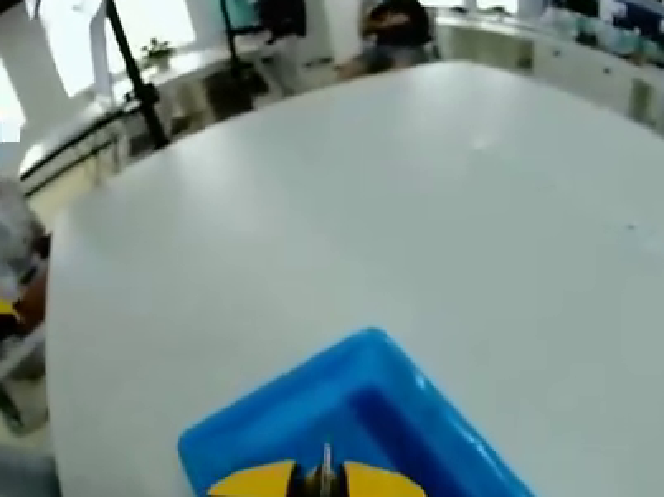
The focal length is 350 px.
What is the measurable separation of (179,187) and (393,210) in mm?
306

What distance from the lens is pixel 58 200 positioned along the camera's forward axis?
245.6 cm

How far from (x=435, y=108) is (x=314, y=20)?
351.8cm

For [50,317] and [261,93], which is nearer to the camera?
[50,317]

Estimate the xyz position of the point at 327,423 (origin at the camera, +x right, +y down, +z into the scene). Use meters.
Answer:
(-0.002, 0.103, 0.189)

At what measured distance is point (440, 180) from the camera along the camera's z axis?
0.385 m

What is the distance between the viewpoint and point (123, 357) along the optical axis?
0.246 meters

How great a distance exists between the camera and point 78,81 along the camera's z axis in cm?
271.7

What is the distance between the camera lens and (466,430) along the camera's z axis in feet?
0.426

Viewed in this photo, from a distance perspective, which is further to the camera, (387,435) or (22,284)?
(22,284)

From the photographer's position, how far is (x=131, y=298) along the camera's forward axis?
30.1cm

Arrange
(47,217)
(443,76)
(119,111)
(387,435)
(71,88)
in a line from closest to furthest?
(387,435) < (119,111) < (443,76) < (47,217) < (71,88)

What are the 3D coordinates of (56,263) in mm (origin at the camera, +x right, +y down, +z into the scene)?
(-381, 7, 378)

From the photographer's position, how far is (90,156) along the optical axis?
314.7cm

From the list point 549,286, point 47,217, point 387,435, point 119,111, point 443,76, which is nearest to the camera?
point 387,435

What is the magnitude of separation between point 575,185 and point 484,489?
38.6 cm

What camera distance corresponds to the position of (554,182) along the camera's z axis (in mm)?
368

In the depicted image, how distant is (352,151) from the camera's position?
0.465 metres

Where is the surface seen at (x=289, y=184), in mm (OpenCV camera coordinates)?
(-50, -78, 414)

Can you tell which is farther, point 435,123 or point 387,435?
point 435,123

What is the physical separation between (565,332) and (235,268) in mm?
284

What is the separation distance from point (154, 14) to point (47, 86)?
54.14 inches

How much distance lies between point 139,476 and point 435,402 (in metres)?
0.193
